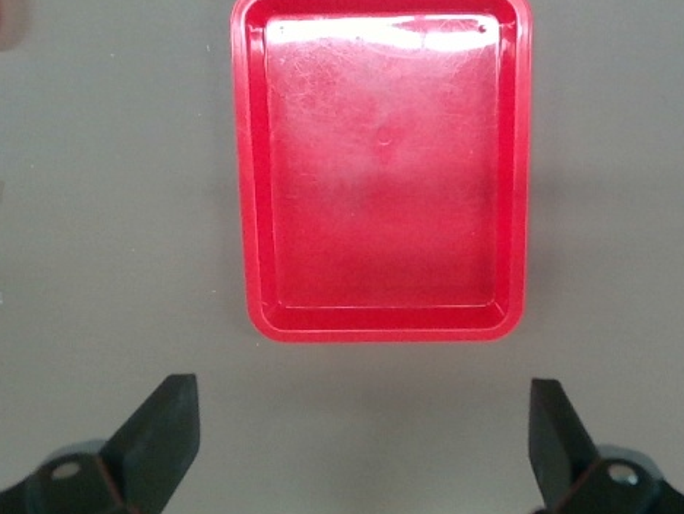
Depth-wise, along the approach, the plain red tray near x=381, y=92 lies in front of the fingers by 38 cm.
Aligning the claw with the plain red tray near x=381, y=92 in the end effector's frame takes 1 cm left and 10 cm up.
